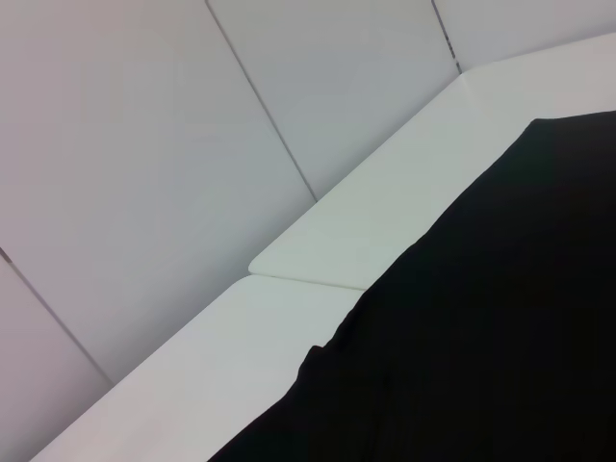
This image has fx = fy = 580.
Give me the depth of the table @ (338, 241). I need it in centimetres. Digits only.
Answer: 72.9
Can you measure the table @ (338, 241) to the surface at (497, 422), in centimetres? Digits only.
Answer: 38.1
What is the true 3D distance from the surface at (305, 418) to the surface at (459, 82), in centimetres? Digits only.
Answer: 74.7
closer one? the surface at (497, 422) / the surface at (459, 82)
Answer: surface at (497, 422)
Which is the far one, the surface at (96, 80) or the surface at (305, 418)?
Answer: surface at (96, 80)
